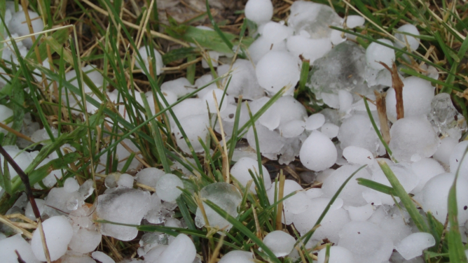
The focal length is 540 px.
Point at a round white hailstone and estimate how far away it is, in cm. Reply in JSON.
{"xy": [326, 222], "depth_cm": 17.2}
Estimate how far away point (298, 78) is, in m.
0.203
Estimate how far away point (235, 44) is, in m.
0.223
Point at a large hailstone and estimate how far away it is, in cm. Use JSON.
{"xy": [278, 71], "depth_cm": 19.8}
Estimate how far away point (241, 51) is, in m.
0.223
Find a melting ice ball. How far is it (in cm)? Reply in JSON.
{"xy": [220, 200], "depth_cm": 16.8}
